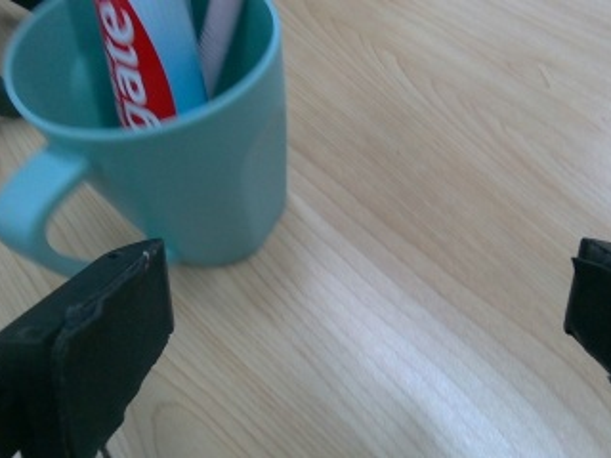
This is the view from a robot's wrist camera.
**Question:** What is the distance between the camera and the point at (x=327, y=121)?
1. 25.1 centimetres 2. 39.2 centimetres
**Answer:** 1

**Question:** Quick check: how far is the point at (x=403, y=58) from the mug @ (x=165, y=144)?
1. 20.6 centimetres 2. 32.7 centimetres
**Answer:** 1

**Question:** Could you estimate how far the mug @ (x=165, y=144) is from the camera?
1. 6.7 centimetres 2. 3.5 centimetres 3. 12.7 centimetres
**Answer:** 3

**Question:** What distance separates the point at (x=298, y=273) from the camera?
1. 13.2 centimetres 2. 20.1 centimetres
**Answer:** 2

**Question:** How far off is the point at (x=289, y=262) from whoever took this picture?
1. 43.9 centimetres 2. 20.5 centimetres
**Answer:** 2

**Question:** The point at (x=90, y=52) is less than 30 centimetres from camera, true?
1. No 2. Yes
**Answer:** 2

